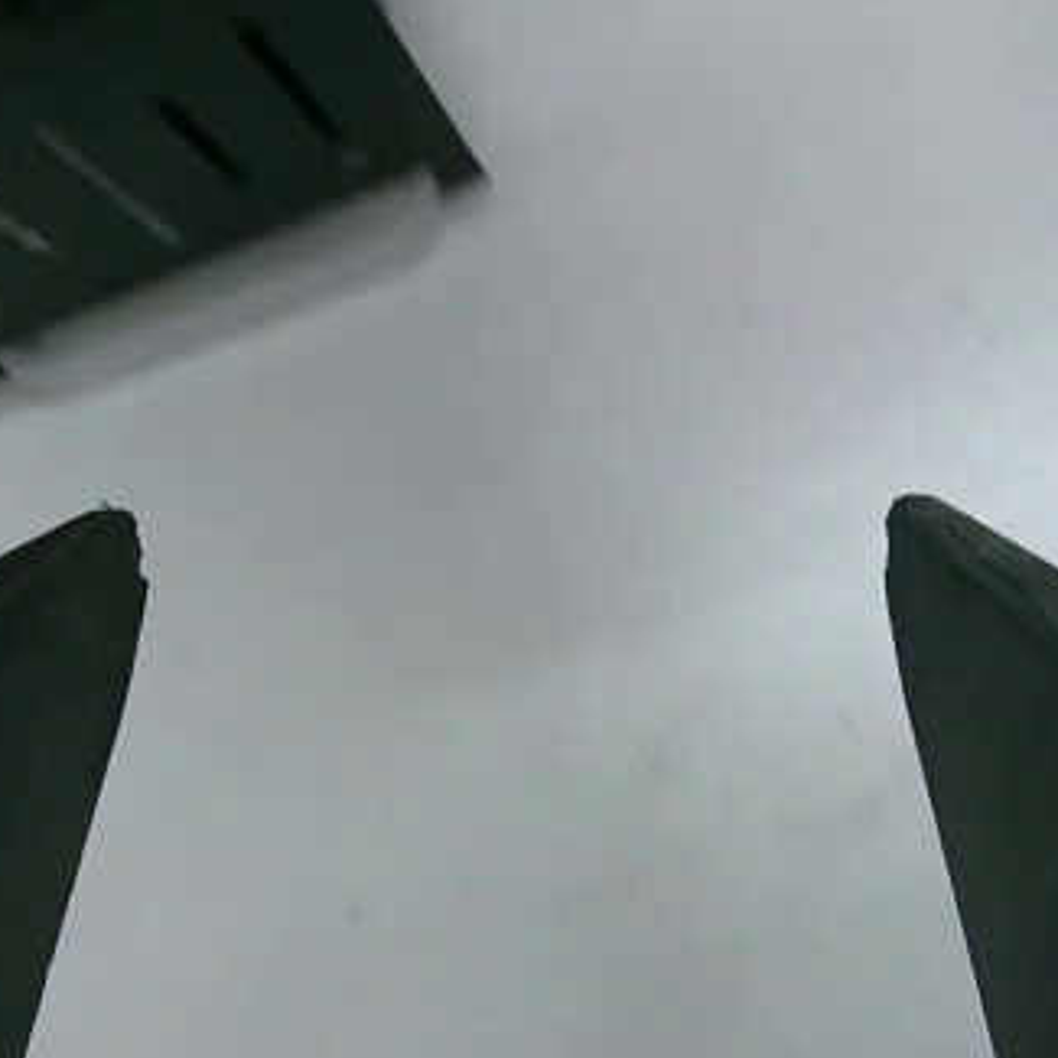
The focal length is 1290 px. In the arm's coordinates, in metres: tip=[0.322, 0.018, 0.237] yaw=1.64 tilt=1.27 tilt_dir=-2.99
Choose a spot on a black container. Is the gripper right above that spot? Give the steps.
Black container: at (141, 109)
Where the gripper would land: (748, 729)
Gap right in the image ≈ -0.134 m
Gap up in the image ≈ 0.149 m
Image right, in the arm's axes = (cos(yaw), sin(yaw)) = (cos(1.64), sin(1.64)) = (-0.069, 0.998)
Image up, in the arm's axes = (-sin(yaw), cos(yaw)) = (-0.998, -0.069)
Move = gap right · image right + gap up · image up = -0.134 · (-0.069, 0.998) + 0.149 · (-0.998, -0.069) = (-0.139, -0.144) m
New position = tip + move = (0.322, 0.018) + (-0.139, -0.144) = (0.183, -0.126) m
Length of the move = √((-0.139)² + (-0.144)²) = 0.200 m
Lined up (within 0.02 m)? 0.200 ≥ 0.02, so no
